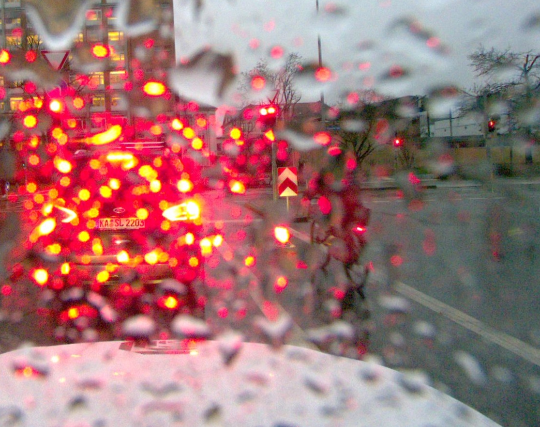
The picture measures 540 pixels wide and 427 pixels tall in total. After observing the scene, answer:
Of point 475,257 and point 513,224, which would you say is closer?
point 475,257

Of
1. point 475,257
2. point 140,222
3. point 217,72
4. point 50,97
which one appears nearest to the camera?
point 140,222

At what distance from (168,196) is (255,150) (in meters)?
8.20

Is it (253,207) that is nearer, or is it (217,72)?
(253,207)

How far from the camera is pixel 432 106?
83.4m

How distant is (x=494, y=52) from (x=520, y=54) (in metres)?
4.56

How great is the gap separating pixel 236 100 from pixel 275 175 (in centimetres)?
404

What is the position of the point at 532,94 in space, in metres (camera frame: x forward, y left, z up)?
(51.91, -24.07, 11.55)

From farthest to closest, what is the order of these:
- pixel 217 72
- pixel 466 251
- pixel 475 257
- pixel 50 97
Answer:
pixel 217 72
pixel 50 97
pixel 466 251
pixel 475 257

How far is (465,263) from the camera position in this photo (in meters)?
7.88

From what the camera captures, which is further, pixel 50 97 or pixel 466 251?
pixel 50 97

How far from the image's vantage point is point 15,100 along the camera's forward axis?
36.2 ft

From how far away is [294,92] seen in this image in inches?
617

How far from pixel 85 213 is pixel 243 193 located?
8487 mm

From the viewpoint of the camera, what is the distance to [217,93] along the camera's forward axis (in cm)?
1557

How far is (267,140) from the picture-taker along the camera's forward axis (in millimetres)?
12854

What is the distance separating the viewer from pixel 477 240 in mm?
9912

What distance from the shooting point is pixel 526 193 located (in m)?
18.6

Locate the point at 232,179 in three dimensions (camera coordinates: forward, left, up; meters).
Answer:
(12.87, 1.08, 0.91)

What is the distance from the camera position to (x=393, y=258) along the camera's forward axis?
593 cm

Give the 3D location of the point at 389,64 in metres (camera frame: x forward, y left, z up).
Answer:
(12.26, -2.76, 3.62)

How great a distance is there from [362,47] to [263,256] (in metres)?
5.79

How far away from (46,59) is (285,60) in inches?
300
